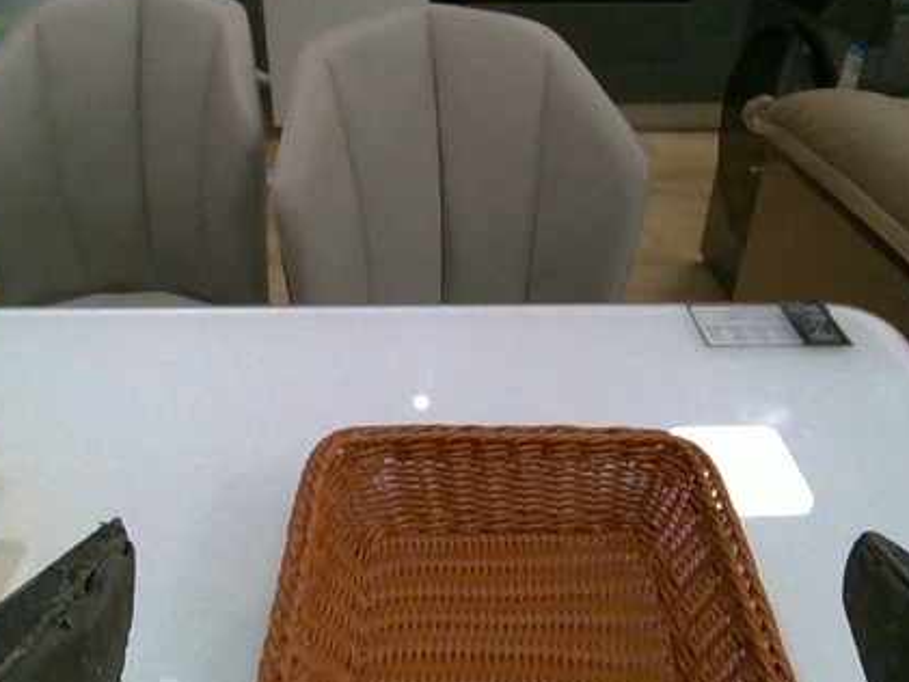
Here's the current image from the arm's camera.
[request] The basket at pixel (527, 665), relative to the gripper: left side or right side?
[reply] Relative to my fingers, the basket at pixel (527, 665) is on my right.
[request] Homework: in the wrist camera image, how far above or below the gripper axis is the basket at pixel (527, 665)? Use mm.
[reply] From the hand camera's perspective, the basket at pixel (527, 665) is offset from the gripper centerline by 314 millimeters down.
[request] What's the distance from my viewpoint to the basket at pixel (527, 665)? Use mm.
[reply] Seen from the camera, the basket at pixel (527, 665) lies at a depth of 476 millimeters.
